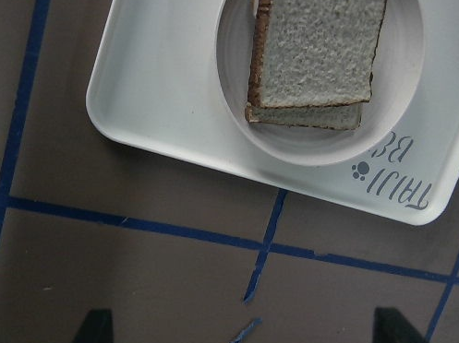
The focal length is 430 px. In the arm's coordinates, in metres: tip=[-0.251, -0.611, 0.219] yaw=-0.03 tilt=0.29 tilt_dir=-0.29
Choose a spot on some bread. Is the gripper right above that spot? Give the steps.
Bread: at (320, 7)
Where the gripper would land: (150, 188)
Offset right in the image ~ 0.128 m
Offset up in the image ~ 0.143 m
Image right, in the arm's axes = (cos(yaw), sin(yaw)) = (cos(-0.03), sin(-0.03)) = (1.000, -0.030)
Image up, in the arm's axes = (-sin(yaw), cos(yaw)) = (0.030, 1.000)
Move = offset right * image right + offset up * image up = 0.128 * (1.000, -0.030) + 0.143 * (0.030, 1.000) = (0.132, 0.139) m
New position = tip + move = (-0.251, -0.611) + (0.132, 0.139) = (-0.119, -0.472) m
Distance to move = sqrt(0.132**2 + 0.139**2) = 0.192 m
Lined up (within 0.02 m)? 0.192 >= 0.02, so no
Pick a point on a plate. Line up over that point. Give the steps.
Plate: at (300, 146)
Where the gripper would land: (150, 188)
Offset right in the image ~ 0.138 m
Offset up in the image ~ 0.030 m
Image right, in the arm's axes = (cos(yaw), sin(yaw)) = (cos(-0.03), sin(-0.03)) = (1.000, -0.030)
Image up, in the arm's axes = (-sin(yaw), cos(yaw)) = (0.030, 1.000)
Move = offset right * image right + offset up * image up = 0.138 * (1.000, -0.030) + 0.030 * (0.030, 1.000) = (0.139, 0.026) m
New position = tip + move = (-0.251, -0.611) + (0.139, 0.026) = (-0.112, -0.585) m
Distance to move = sqrt(0.139**2 + 0.026**2) = 0.141 m
Lined up before moving (within 0.02 m)? 0.141 >= 0.02, so no
